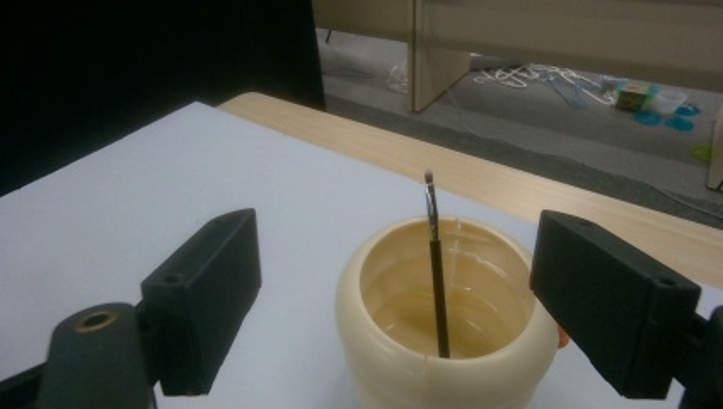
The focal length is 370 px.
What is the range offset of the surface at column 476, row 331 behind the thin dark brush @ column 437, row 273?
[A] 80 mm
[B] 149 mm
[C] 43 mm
C
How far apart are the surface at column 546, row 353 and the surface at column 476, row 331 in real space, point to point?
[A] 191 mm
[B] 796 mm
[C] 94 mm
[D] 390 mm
C
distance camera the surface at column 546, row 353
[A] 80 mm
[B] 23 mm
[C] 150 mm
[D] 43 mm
C
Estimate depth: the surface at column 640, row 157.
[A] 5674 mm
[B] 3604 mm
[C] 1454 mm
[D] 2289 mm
C
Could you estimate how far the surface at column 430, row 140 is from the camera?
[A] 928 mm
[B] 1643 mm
B
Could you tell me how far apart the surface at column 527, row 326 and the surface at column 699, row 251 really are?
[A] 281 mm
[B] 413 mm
A
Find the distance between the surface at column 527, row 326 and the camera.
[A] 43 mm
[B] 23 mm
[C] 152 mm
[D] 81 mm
C
